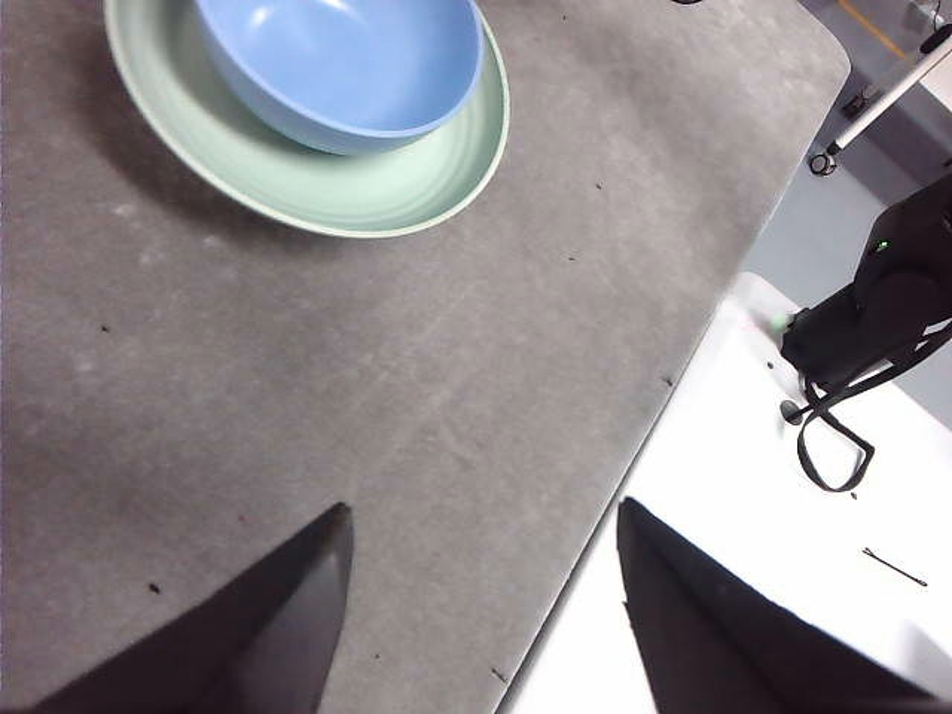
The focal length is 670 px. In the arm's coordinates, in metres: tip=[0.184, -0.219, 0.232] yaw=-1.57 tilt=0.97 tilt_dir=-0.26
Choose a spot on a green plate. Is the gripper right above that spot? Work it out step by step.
Green plate: at (374, 185)
Where the gripper would land: (320, 675)
Gap right in the picture: about -0.004 m
Gap up in the picture: about 0.271 m
Picture right, in the arm's axes = (cos(yaw), sin(yaw)) = (cos(-1.57), sin(-1.57)) = (0.001, -1.000)
Picture up, in the arm's axes = (-sin(yaw), cos(yaw)) = (1.000, 0.001)
Move = gap right * picture right + gap up * picture up = -0.004 * (0.001, -1.000) + 0.271 * (1.000, 0.001) = (0.271, 0.004) m
Goal = tip + move = (0.184, -0.219) + (0.271, 0.004) = (0.455, -0.215) m
Distance to move = sqrt(0.271^2 + 0.004^2) = 0.271 m
Lined up (within 0.02 m)? 0.271 >= 0.02, so no
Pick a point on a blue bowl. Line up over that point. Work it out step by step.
Blue bowl: at (344, 67)
Where the gripper would land: (320, 675)
Gap right in the picture: about -0.033 m (as if seen from straight overhead; perspective puts the point's pixel right of the landing spot)
Gap up in the picture: about 0.340 m
Picture right, in the arm's axes = (cos(yaw), sin(yaw)) = (cos(-1.57), sin(-1.57)) = (0.001, -1.000)
Picture up, in the arm's axes = (-sin(yaw), cos(yaw)) = (1.000, 0.001)
Move = gap right * picture right + gap up * picture up = -0.033 * (0.001, -1.000) + 0.340 * (1.000, 0.001) = (0.340, 0.033) m
Goal = tip + move = (0.184, -0.219) + (0.340, 0.033) = (0.524, -0.186) m
Distance to move = sqrt(0.340^2 + 0.033^2) = 0.342 m
Already lined up (within 0.02 m)? 0.342 >= 0.02, so no
